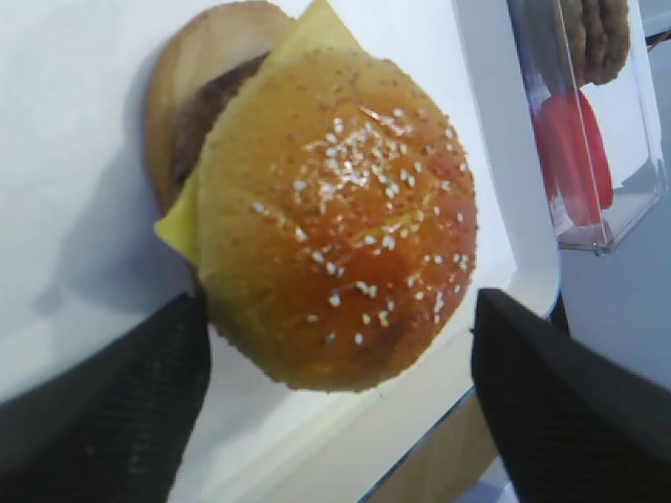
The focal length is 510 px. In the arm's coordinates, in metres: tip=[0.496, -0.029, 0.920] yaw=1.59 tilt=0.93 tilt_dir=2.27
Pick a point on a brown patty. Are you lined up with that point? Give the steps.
Brown patty: at (206, 106)
Where the gripper would land, going straight down: (341, 345)
Gap right in the picture: about -0.023 m
Gap up in the picture: about 0.059 m
Picture right, in the arm's axes = (cos(yaw), sin(yaw)) = (cos(1.59), sin(1.59)) = (-0.019, 1.000)
Picture up, in the arm's axes = (-sin(yaw), cos(yaw)) = (-1.000, -0.019)
Move = gap right * picture right + gap up * picture up = -0.023 * (-0.019, 1.000) + 0.059 * (-1.000, -0.019) = (-0.059, -0.024) m
New position = tip + move = (0.496, -0.029) + (-0.059, -0.024) = (0.437, -0.053) m
Length of the move = sqrt((-0.059)^2 + (-0.024)^2) = 0.064 m
Lined up (within 0.02 m)? 0.064 >= 0.02, so no
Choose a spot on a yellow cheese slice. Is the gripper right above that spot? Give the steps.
Yellow cheese slice: at (314, 25)
Where the gripper would land, going straight down: (341, 345)
Gap right in the picture: about 0.006 m, ignoring height (the point only appears left of the landing spot because of the viewpoint)
Gap up in the picture: about 0.091 m
Picture right, in the arm's axes = (cos(yaw), sin(yaw)) = (cos(1.59), sin(1.59)) = (-0.019, 1.000)
Picture up, in the arm's axes = (-sin(yaw), cos(yaw)) = (-1.000, -0.019)
Move = gap right * picture right + gap up * picture up = 0.006 * (-0.019, 1.000) + 0.091 * (-1.000, -0.019) = (-0.091, 0.004) m
New position = tip + move = (0.496, -0.029) + (-0.091, 0.004) = (0.405, -0.025) m
Length of the move = sqrt((-0.091)^2 + 0.004^2) = 0.091 m
Lined up (within 0.02 m)? 0.091 >= 0.02, so no
